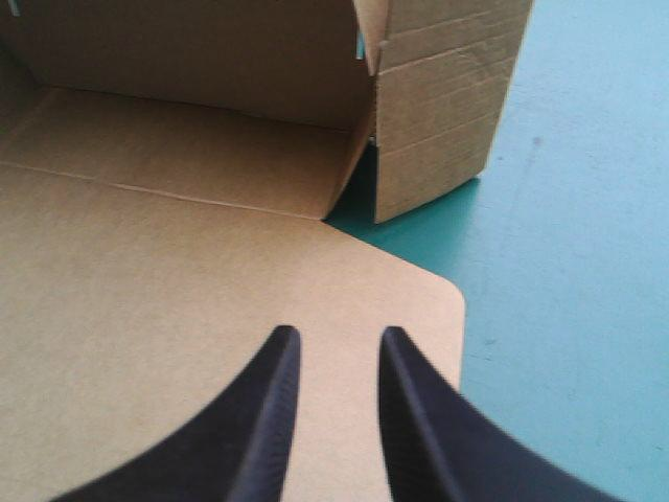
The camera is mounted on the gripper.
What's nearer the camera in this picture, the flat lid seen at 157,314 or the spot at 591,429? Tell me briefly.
The spot at 591,429 is closer to the camera.
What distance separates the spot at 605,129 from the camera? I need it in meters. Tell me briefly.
0.409 m, roughly.
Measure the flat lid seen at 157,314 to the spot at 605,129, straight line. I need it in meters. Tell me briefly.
Roughly 0.357 m in a straight line.
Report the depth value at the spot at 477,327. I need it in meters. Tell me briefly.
Estimated at 0.289 m.
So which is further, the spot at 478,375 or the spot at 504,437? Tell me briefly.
The spot at 478,375 is the more distant one.
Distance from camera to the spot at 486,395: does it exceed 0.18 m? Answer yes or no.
Yes
